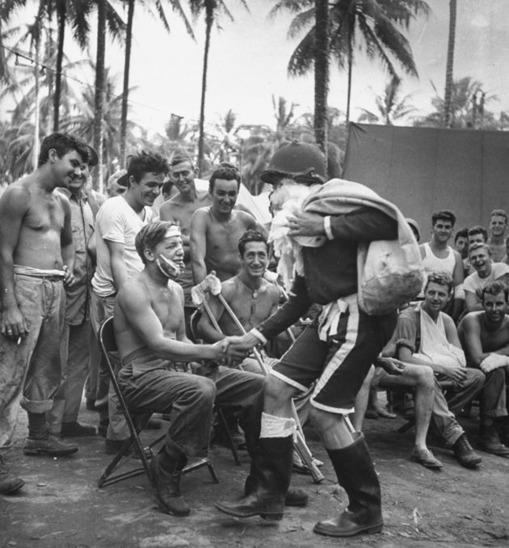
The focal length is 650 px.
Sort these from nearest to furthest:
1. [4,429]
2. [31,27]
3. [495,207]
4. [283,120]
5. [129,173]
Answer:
[4,429] < [129,173] < [495,207] < [31,27] < [283,120]

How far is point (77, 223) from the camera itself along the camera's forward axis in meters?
5.08

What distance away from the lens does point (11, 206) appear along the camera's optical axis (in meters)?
4.00

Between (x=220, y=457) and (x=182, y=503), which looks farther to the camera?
(x=220, y=457)

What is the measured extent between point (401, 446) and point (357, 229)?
2.87m

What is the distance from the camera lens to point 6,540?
3.03 meters

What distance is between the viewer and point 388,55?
1075 inches

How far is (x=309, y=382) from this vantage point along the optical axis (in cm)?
332

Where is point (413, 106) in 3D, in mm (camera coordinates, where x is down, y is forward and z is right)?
(-9715, 37656, 9200)

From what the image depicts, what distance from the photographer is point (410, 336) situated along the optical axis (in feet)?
18.1

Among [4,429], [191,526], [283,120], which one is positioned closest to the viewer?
[191,526]

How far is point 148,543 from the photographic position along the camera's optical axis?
9.89 ft

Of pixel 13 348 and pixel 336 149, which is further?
pixel 336 149

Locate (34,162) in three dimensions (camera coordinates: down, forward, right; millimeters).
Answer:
(-6128, 35844, -12145)

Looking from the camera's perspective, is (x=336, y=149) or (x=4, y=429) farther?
(x=336, y=149)

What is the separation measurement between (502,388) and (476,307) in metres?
1.12

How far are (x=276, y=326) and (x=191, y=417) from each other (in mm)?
676

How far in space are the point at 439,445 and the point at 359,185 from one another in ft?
10.0

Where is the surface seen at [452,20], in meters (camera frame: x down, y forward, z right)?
(-9.18, 23.56, 7.19)

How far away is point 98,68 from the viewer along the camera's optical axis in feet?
75.1

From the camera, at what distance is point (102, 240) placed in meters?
4.80

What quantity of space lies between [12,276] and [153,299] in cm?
90

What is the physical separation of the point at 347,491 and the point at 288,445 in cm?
37
